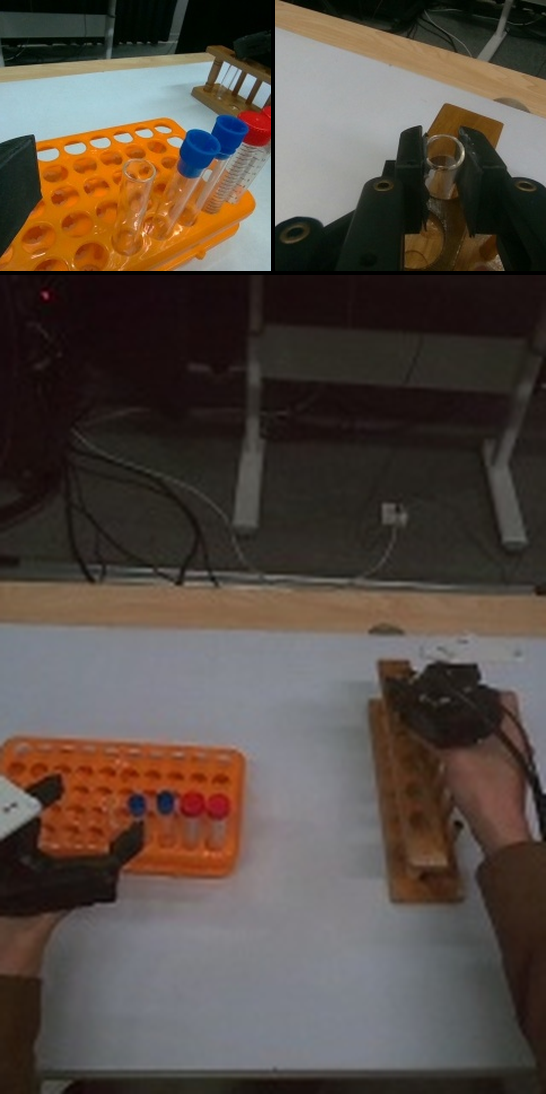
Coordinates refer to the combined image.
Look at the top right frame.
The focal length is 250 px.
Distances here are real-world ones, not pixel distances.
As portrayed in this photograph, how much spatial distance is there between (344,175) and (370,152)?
0.030 m

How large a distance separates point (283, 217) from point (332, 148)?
6.8cm

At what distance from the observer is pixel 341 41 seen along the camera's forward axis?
371mm

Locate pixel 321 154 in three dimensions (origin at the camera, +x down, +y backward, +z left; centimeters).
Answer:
(1.7, -22.0, 7.9)

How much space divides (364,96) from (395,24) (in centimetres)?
136.4

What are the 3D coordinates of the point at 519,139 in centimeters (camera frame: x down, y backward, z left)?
(0.4, -23.4, -10.5)

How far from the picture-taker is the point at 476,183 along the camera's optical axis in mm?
73

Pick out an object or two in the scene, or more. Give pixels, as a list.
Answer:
- clear glass tube (442, 161)

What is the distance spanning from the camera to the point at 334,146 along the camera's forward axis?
0.226 m

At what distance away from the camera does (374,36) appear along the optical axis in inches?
15.06

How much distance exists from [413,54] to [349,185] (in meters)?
0.226

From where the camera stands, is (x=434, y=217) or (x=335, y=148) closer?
(x=434, y=217)

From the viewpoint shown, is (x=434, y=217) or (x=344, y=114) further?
(x=344, y=114)

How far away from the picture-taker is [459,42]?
1493 mm

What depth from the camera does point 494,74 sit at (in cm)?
32.7

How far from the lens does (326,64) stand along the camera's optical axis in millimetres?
302

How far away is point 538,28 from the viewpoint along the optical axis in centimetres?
162.5
